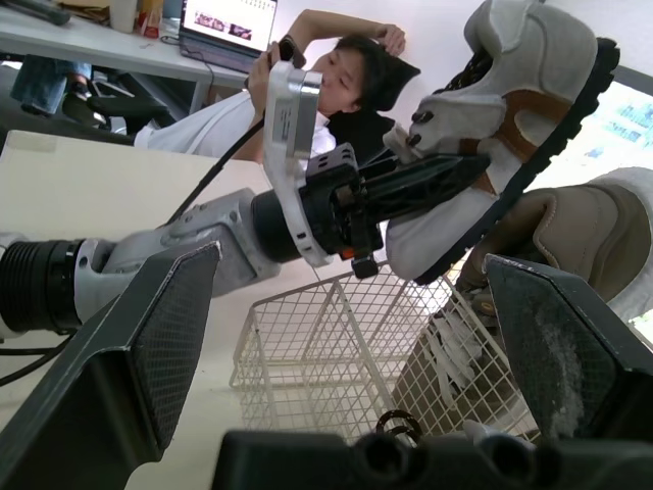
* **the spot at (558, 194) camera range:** 9in
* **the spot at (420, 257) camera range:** 9in
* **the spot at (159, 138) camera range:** 37in
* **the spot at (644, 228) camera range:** 8in
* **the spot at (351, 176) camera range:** 8in
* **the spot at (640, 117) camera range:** 33in
